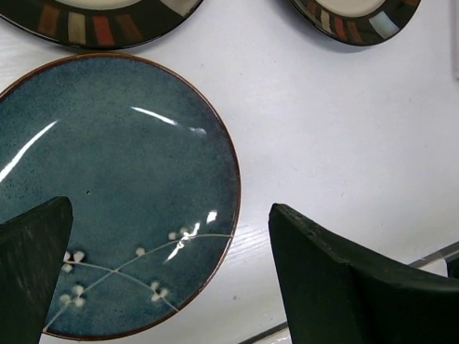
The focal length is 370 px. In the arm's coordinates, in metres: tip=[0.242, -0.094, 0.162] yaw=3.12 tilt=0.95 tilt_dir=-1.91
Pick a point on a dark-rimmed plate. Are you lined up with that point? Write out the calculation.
Dark-rimmed plate: at (372, 28)
Spot straight below the gripper: (100, 188)
Gap right in the image ~ 0.273 m
Gap up in the image ~ 0.162 m
Image right, in the arm's axes = (cos(yaw), sin(yaw)) = (cos(3.12), sin(3.12)) = (-1.000, 0.022)
Image up, in the arm's axes = (-sin(yaw), cos(yaw)) = (-0.022, -1.000)
Move = gap right * image right + gap up * image up = 0.273 * (-1.000, 0.022) + 0.162 * (-0.022, -1.000) = (-0.277, -0.156) m
Goal = tip + move = (0.242, -0.094) + (-0.277, -0.156) = (-0.035, -0.250) m
Distance to move = sqrt((-0.277)**2 + (-0.156)**2) = 0.318 m
Lined up (within 0.02 m)? 0.318 >= 0.02, so no
